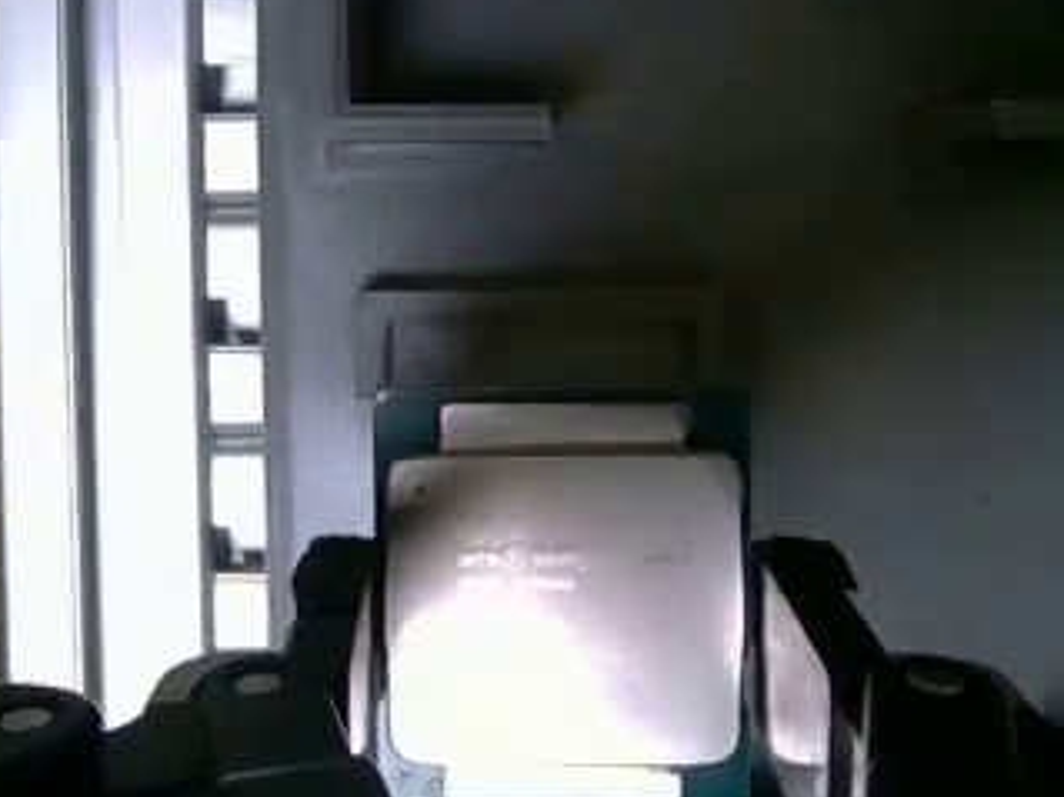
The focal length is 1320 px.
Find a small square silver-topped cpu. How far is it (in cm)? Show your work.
Location: (562, 611)
Opposite edges: (563, 458), (563, 785)
Apparent size = 785 - 458 = 327 px
Physical size ≈ 3.4 cm
Depth = focal length · physical size / apparent size = 1320 · 3.4 / 327 = 13.7 cm
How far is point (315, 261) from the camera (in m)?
0.21
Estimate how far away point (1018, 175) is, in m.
0.21
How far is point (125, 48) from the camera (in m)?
0.22
